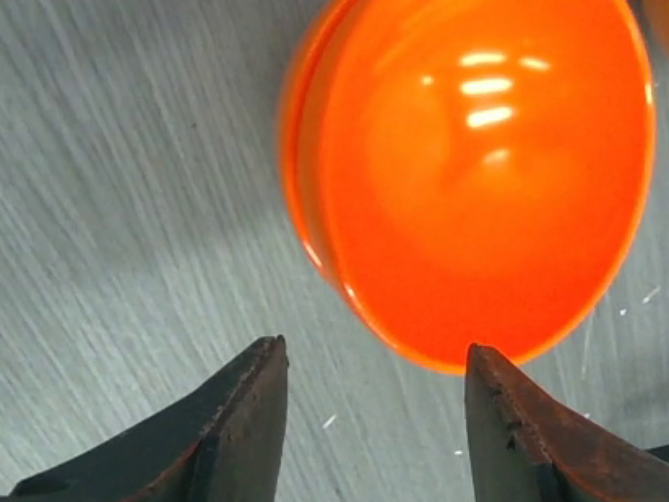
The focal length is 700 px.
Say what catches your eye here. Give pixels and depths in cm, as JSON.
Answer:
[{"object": "orange bowl", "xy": [476, 142], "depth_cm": 22.0}]

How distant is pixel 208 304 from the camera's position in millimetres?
245

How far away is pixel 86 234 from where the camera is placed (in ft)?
0.731

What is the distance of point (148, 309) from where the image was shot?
0.781ft

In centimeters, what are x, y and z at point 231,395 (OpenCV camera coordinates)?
(-1.5, 2.1, 10.5)

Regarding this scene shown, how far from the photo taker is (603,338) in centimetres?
32.3

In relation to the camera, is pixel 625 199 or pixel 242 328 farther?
pixel 242 328

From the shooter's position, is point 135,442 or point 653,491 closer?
point 653,491

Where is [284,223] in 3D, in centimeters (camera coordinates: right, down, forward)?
(-1.7, -0.9, 24.6)

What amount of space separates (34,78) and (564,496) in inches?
7.41

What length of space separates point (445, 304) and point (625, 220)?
6.1 cm

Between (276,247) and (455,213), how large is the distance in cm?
6.5

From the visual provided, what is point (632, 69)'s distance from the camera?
0.637 ft

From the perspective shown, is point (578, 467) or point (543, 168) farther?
point (543, 168)

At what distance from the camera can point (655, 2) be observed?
237 mm

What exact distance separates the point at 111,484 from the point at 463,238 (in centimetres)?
16.5

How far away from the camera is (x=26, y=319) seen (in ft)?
0.737

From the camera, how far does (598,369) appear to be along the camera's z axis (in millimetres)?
329
